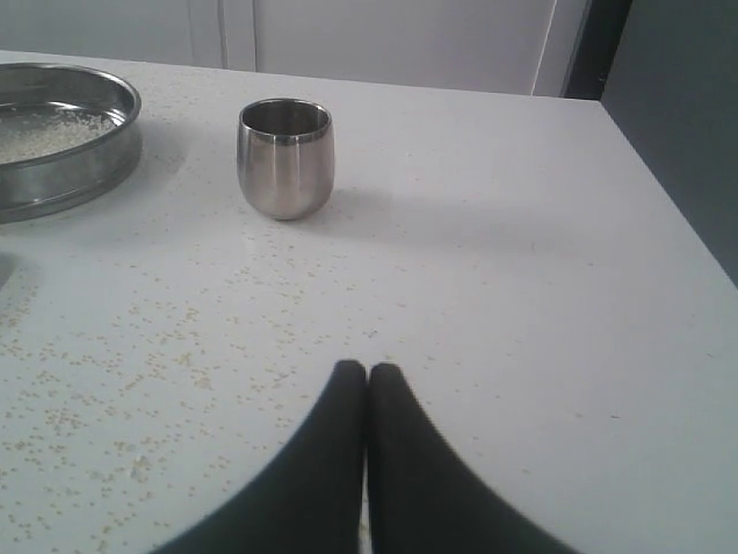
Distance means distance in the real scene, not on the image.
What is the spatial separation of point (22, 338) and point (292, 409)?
0.17m

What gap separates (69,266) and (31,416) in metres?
0.13

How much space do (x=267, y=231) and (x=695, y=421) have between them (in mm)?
309

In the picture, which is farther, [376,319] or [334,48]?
[334,48]

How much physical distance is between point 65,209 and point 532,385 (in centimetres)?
36.9

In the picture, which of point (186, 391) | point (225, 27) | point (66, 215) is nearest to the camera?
point (186, 391)

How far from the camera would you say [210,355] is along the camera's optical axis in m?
0.34

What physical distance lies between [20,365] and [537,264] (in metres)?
0.35

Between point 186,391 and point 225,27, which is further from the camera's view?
point 225,27

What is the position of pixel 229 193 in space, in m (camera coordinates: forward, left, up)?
(0.485, 0.119, 0.071)

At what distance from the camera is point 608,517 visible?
280mm

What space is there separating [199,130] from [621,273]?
16.30 inches

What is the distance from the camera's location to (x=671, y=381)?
0.35 meters

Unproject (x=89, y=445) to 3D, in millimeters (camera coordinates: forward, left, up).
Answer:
(292, 140, -84)

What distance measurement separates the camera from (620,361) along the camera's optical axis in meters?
0.36

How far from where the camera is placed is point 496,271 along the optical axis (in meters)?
0.42

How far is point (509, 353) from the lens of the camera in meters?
0.36

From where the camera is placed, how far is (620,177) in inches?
21.70

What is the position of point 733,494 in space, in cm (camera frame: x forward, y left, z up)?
(29.4, -18.3, -10.9)

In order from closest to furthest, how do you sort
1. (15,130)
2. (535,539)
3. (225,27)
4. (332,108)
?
(535,539) < (15,130) < (332,108) < (225,27)

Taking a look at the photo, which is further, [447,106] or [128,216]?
[447,106]

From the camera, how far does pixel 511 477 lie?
292mm

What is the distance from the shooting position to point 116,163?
0.47 metres
